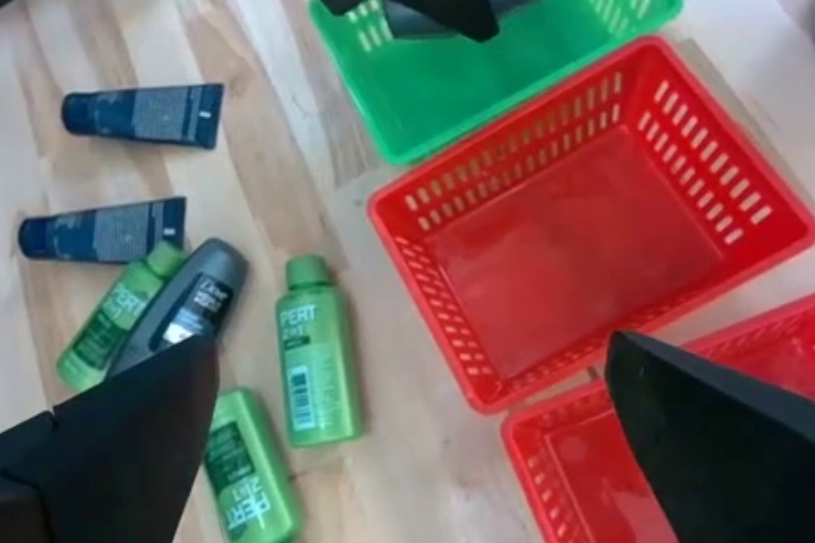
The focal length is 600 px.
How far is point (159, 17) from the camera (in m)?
0.420
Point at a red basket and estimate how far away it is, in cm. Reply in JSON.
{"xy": [593, 234], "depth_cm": 30.3}
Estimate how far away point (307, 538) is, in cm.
30.6
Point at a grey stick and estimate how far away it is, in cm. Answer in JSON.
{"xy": [188, 296], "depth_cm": 32.0}
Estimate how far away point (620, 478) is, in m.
0.272
